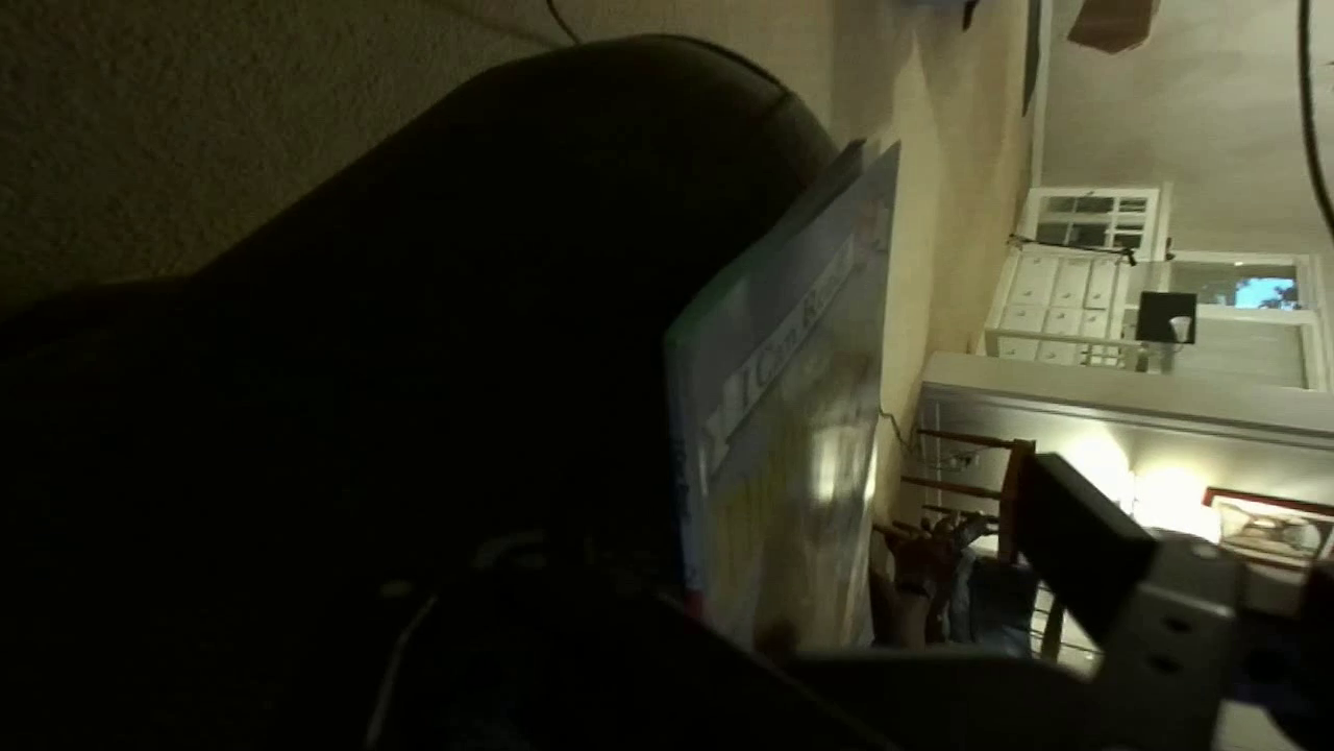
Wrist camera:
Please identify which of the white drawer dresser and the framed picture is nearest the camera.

Closer: the framed picture

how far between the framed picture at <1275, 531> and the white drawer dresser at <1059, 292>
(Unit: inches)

76.4 in

